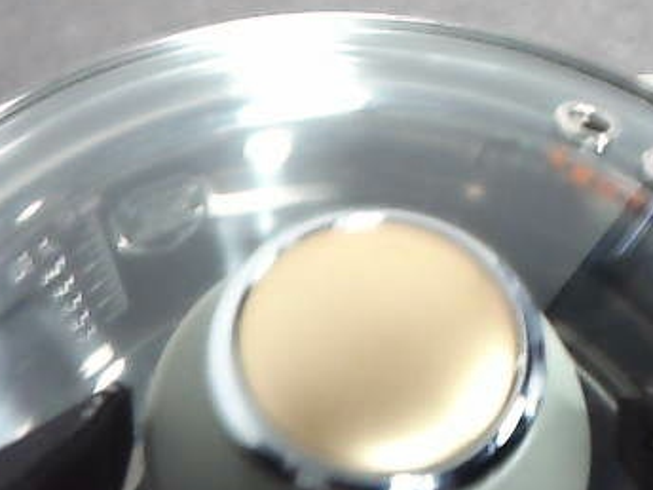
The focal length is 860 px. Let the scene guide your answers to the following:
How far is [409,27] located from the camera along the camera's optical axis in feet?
0.754

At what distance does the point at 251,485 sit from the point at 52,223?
0.113 metres

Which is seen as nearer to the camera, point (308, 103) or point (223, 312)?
point (223, 312)

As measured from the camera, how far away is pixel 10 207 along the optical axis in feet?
0.675

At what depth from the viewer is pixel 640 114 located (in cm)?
21.6

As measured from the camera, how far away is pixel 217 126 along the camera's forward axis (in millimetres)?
222

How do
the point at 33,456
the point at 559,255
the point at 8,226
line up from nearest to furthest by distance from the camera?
1. the point at 33,456
2. the point at 8,226
3. the point at 559,255

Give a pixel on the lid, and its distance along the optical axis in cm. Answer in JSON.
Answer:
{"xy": [329, 101], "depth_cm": 22.4}

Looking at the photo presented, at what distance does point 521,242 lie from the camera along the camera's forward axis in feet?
0.746

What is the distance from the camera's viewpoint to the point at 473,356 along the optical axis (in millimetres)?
119

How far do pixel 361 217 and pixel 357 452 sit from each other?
38mm

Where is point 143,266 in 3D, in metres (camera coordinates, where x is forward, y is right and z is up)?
(0.224, -0.047, -0.006)

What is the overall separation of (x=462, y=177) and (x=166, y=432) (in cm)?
11.8

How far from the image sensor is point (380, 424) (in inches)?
4.49

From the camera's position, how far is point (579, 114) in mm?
219

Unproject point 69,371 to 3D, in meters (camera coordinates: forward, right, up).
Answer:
(0.221, -0.064, -0.032)

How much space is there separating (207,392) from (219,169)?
10.6 centimetres

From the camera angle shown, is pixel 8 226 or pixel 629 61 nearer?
pixel 8 226
